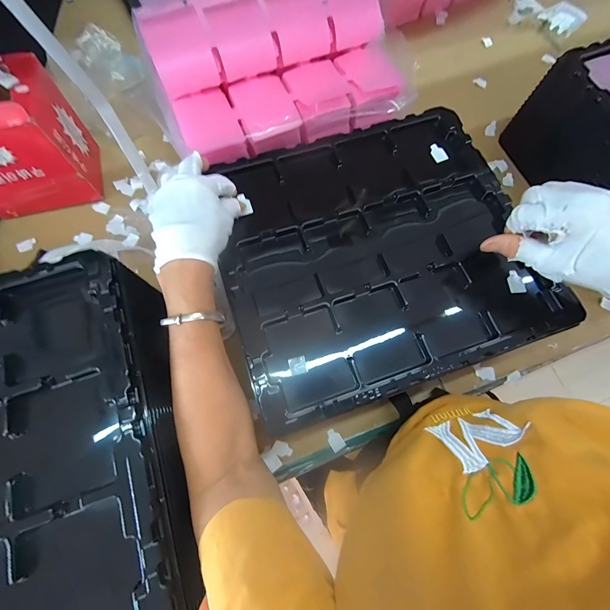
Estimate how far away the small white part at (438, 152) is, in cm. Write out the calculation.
Edge pixels: (431, 144), (443, 161)
True size ≈ 2.9 cm
Size in pixels = √((443 - 431)² + (161 - 144)²) = 21 px
Focal length ≈ 290 px
Distance from the camera = focal length · true size / size in pixels = 290 · 2.9 / 21 = 40.0 cm
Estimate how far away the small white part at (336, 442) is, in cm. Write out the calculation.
Edge pixels: (328, 429), (342, 450)
True size ≈ 3.3 cm
Size in pixels = √((342 - 328)² + (450 - 429)²) = 25 px
Distance from the camera = focal length · true size / size in pixels = 290 · 3.3 / 25 = 38.3 cm
